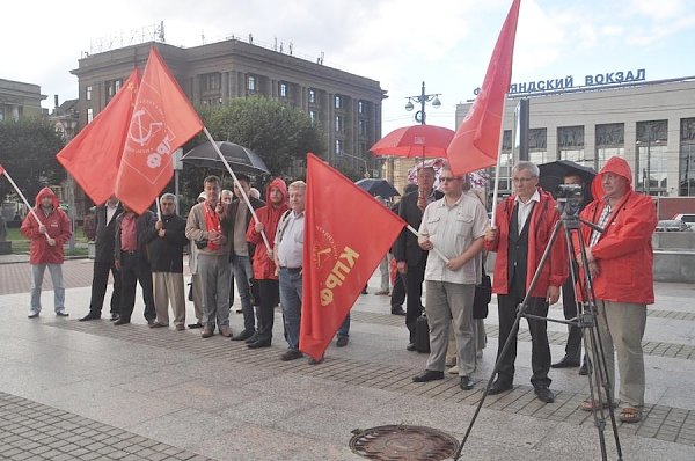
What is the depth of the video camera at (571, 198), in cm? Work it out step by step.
Endpoints: (569, 183), (569, 214)
Real size ≈ 19.4 cm
Apparent size = 214 − 183 = 31 px
Focal length ≈ 650 px
Depth = focal length × real size ÷ apparent size = 650 × 19.4 ÷ 31 = 406.8 cm
